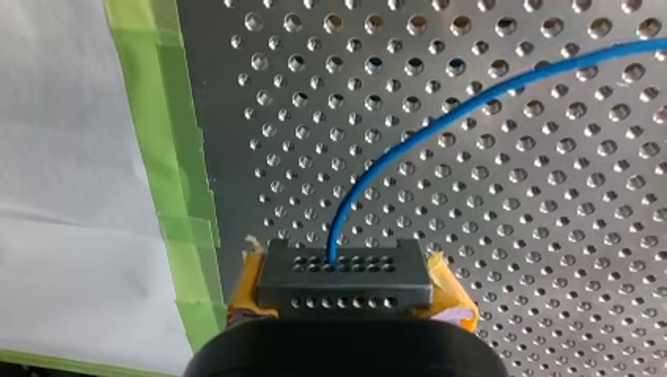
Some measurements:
> Between the spot at (408, 126) and the spot at (21, 241), which is nearer the lens? Reply in plain English.
Between the spot at (21, 241) and the spot at (408, 126), the one more in the foreground is the spot at (408, 126).
> Which of the spot at (191, 241) or the spot at (593, 113) is the shorter distance from the camera? Reply in plain English.
Between the spot at (593, 113) and the spot at (191, 241), the nearer to the camera turns out to be the spot at (593, 113).
> what is distance of the spot at (507, 325) to the camera
Roughly is fine. Reply in plain English.
Along the camera's viewing axis, the spot at (507, 325) is 34cm out.
> Give me the direct distance from the spot at (38, 204) to the spot at (408, 126). Roughly is fine. Reply in plain English.
The Euclidean distance from the spot at (38, 204) to the spot at (408, 126) measures 29cm.
> The spot at (172, 231) is how far from the camera? Roughly is fine. Reply in plain English.
The range from the camera to the spot at (172, 231) is 34cm.
> Along the viewing direction, how far away is the spot at (38, 204)? Roughly is fine. Reply in plain English.
Relative to the camera, the spot at (38, 204) sits at a depth of 36cm.
> Please estimate how far the spot at (172, 231) lies from the spot at (593, 113). Roughly is fine. Reply in plain English.
The spot at (172, 231) and the spot at (593, 113) sit about 28cm from each other.
> Measure how far the spot at (21, 241) and the spot at (191, 241) are from each other. Roughly is fine. Reply in plain English.
The distance of the spot at (21, 241) from the spot at (191, 241) is about 17cm.
